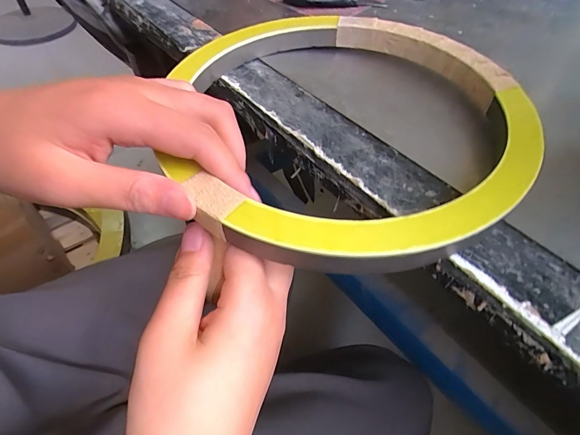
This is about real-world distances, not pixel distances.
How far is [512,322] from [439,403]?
736 millimetres

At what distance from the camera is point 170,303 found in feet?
0.529

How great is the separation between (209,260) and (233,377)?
58 mm

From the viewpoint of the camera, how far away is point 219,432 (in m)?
0.142

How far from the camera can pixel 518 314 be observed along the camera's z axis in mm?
149

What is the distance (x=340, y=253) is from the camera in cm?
14.9

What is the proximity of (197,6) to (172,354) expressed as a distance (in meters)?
0.323

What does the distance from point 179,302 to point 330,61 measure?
22.8 cm

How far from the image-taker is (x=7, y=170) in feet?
0.509

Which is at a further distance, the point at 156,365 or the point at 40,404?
the point at 40,404

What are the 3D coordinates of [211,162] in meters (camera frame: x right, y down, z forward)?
(-0.038, -0.027, 0.170)

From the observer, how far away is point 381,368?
0.353 metres

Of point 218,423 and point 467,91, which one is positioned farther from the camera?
point 467,91

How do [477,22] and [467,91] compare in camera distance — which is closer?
[467,91]

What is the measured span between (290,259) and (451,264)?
76 mm

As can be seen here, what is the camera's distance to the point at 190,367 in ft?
0.477

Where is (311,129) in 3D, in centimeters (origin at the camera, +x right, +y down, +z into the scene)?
(1.4, -5.6, 22.6)

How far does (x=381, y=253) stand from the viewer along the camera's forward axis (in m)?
0.149

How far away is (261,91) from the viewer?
0.832 ft

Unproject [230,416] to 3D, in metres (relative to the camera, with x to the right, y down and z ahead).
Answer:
(-0.024, 0.082, 0.145)

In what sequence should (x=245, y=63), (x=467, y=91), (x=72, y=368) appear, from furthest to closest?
(x=72, y=368), (x=245, y=63), (x=467, y=91)

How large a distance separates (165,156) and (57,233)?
3.094 ft

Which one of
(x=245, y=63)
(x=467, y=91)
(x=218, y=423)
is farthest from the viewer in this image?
(x=245, y=63)
